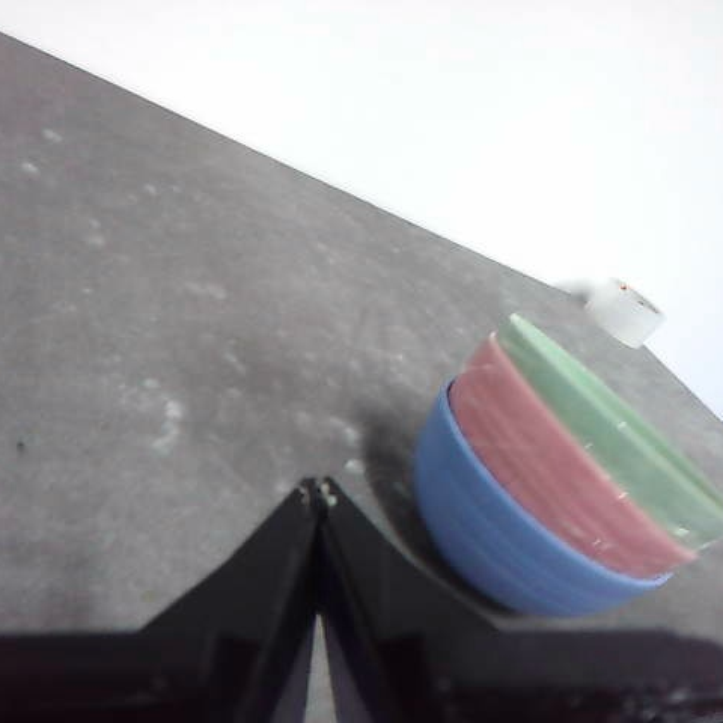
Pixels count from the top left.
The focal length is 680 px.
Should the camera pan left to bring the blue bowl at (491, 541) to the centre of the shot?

no

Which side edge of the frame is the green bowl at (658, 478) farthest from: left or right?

left

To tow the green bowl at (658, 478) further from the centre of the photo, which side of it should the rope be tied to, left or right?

right

